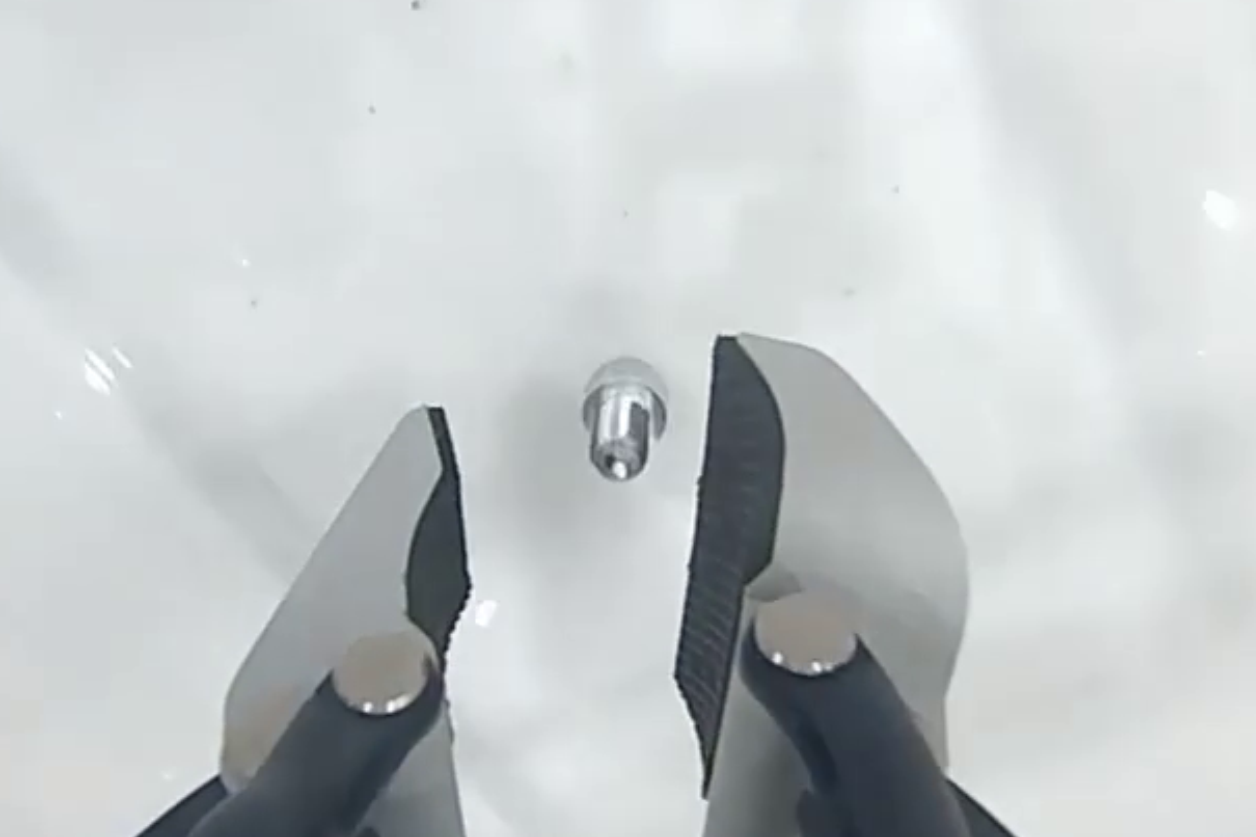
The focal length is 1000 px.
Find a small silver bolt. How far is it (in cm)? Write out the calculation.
Pixel: (613, 420)
Opposite edges: (624, 360), (624, 480)
Span in pixels = 480 - 360 = 120 px
True span ≈ 1.8 cm
Depth = focal length * true span / span in pixels = 1000 * 1.8 / 120 = 15.0 cm
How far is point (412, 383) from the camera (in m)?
0.156
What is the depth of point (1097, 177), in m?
0.137
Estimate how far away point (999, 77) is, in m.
0.131
